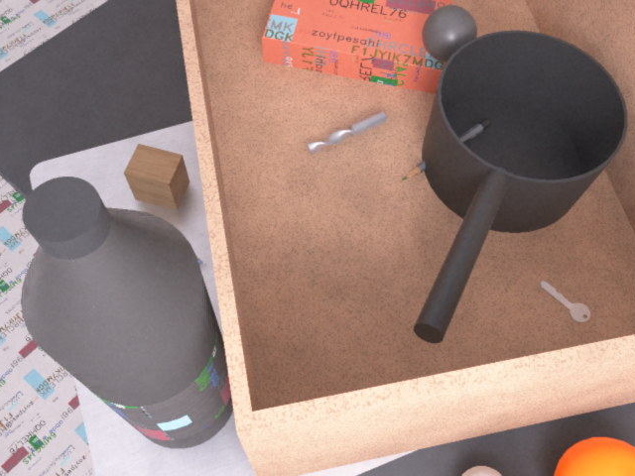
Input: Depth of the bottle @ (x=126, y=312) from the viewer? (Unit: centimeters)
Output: Around 29.2 cm.
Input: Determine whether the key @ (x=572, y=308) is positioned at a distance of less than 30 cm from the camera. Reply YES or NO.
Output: NO
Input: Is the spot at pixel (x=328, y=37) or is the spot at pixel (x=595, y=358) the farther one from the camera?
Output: The spot at pixel (x=328, y=37) is deeper.
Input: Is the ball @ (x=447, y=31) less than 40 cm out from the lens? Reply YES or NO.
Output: NO
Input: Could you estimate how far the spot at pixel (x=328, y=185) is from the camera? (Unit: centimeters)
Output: The camera is 62.6 cm from the spot at pixel (x=328, y=185).
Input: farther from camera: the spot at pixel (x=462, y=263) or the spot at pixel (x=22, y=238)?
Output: The spot at pixel (x=22, y=238) is deeper.
